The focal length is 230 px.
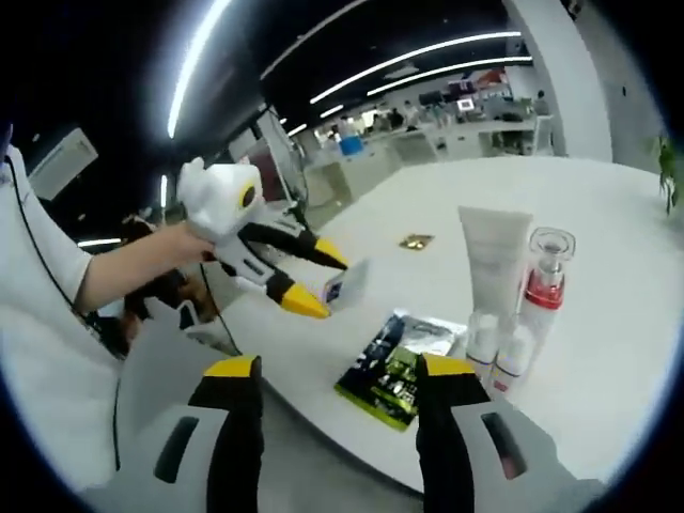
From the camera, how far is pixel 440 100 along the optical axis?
366.6 centimetres

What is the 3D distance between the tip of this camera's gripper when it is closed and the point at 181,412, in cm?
10.2

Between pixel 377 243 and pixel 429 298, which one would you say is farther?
pixel 377 243

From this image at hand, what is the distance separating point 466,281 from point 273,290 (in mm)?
302

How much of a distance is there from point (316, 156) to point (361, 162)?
3.699 feet

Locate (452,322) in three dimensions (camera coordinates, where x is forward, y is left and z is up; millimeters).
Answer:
(283, -162, -92)

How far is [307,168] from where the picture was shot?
11.706 ft

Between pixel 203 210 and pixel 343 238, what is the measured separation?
1.666 feet

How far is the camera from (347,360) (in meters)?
0.305

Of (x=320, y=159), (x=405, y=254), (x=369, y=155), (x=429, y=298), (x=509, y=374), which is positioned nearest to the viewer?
(x=509, y=374)

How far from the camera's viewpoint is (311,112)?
4.571 meters

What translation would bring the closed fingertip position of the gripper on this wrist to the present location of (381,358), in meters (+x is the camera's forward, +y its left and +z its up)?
(0.155, -0.047, -0.082)

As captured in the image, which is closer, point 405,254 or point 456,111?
point 405,254

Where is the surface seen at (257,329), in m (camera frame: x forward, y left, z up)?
(0.454, 0.177, -0.157)

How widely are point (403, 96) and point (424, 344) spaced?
5425 mm

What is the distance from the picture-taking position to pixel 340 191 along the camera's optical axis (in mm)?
3649

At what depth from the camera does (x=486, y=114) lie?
2579mm

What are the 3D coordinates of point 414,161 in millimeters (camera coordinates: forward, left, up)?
(1947, -727, 918)

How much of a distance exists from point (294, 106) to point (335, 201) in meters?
2.886

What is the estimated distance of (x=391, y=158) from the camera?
2.384 meters

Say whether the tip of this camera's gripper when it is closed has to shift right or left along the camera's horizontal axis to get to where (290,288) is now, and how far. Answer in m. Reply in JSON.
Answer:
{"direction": "left", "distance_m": 0.059}

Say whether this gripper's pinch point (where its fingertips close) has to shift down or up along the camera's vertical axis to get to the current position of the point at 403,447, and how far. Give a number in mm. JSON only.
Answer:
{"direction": "down", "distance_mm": 144}

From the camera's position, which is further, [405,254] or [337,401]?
[405,254]

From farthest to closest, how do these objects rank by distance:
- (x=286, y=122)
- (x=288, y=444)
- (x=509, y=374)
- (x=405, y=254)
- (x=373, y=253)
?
(x=286, y=122) > (x=373, y=253) > (x=405, y=254) > (x=288, y=444) > (x=509, y=374)

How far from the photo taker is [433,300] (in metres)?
0.334

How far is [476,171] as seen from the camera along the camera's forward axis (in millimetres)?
743

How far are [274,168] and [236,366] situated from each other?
68.9 centimetres
